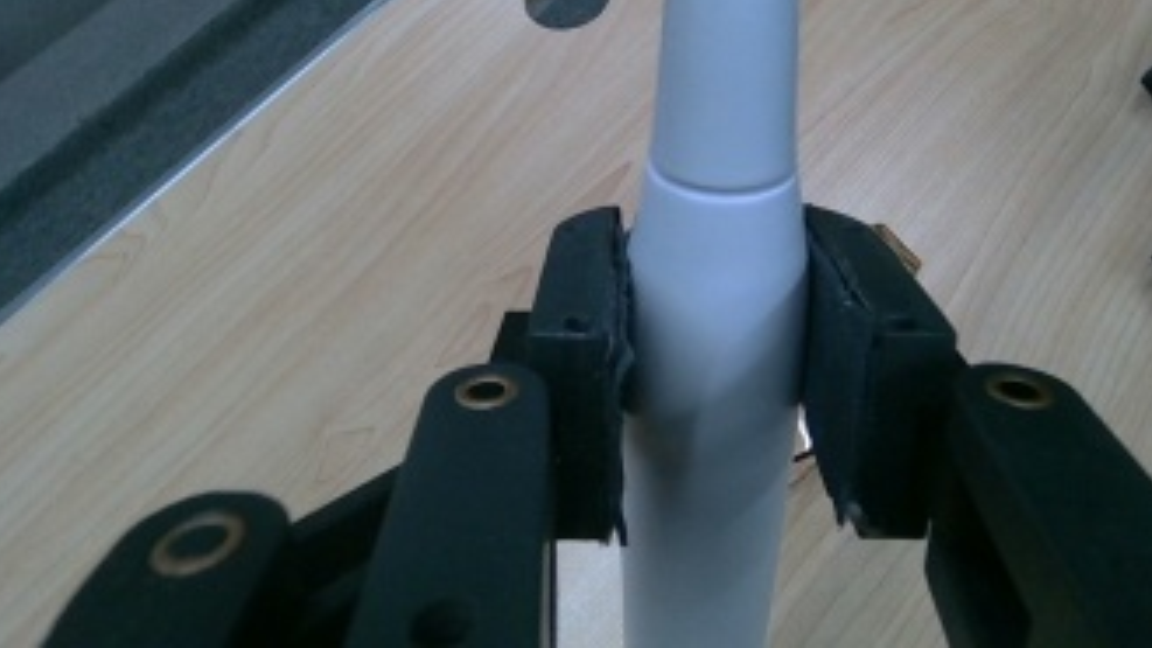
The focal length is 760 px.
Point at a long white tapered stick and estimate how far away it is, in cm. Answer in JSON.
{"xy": [719, 229], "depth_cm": 8.4}
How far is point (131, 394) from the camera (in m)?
0.35
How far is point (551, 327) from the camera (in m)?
0.08
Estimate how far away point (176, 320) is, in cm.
36.8
